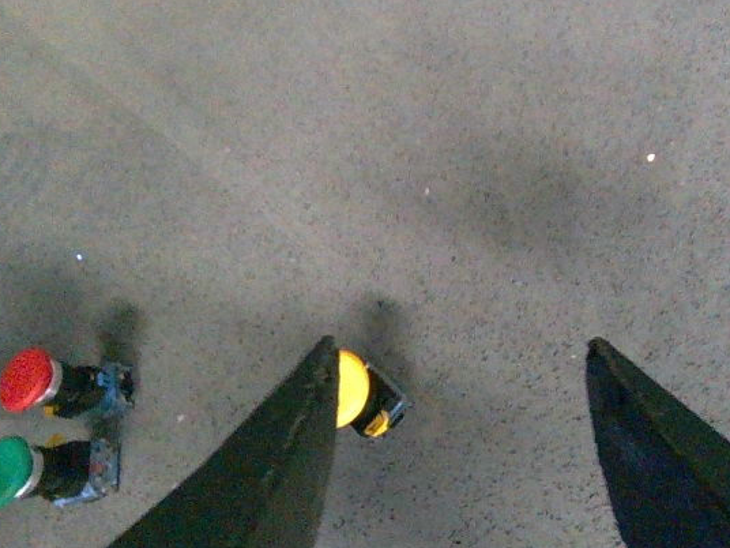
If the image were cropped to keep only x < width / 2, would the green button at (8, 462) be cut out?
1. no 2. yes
1.
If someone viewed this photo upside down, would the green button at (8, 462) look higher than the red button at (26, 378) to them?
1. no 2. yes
2.
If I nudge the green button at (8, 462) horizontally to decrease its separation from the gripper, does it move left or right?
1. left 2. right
2.
